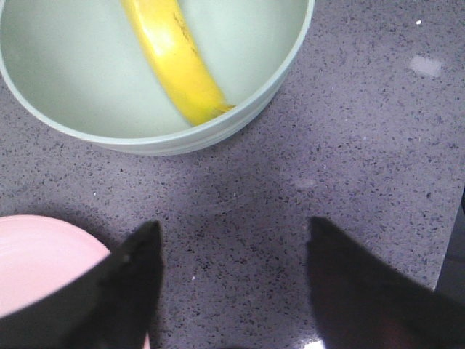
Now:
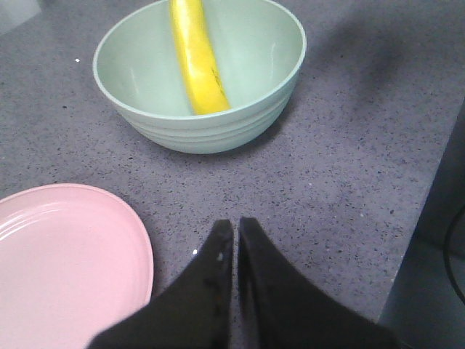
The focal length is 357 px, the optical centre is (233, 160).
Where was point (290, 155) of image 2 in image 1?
[295, 126]
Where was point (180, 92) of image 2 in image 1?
[136, 46]
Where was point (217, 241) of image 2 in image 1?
on the gripper
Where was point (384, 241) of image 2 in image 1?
[420, 236]
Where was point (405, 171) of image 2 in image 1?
[441, 135]
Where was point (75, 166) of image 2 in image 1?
[18, 172]
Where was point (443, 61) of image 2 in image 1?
out of view
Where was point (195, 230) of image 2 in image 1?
[189, 249]
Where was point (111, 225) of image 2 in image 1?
[82, 260]
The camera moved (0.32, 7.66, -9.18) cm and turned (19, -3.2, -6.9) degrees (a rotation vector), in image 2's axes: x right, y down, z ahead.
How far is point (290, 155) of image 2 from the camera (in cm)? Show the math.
In image 1: (295, 126)
Lens distortion: small
With the camera's turn undone = (295, 126) rotated by (-19, 3.2, 6.9) degrees = (314, 256)
Disparity in y = 256 − 155 = 101 px
Pixels from centre = 256 − 160 = 96 px
Depth = (focal length × move down − pixels from centre × move ahead) ÷ disparity = (357 × 7.66 − 96 × (-9.18)) ÷ 101 = (2734.62 − (-881.28)) ÷ 101 = 3615.9 ÷ 101 = 35.8 cm
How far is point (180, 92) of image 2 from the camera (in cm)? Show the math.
In image 1: (136, 46)
Lens distortion: small
With the camera's turn undone = (136, 46) rotated by (-19, 3.2, 6.9) degrees = (168, 160)
Disparity in y = 160 − 92 = 68 px
Pixels from centre = 160 − 160 = 0 px
Depth = (focal length × move down − pixels from centre × move ahead) ÷ disparity = (357 × 7.66 − 0 × (-9.18)) ÷ 68 = (2734.62 − 0) ÷ 68 = 2734.62 ÷ 68 = 40.2 cm
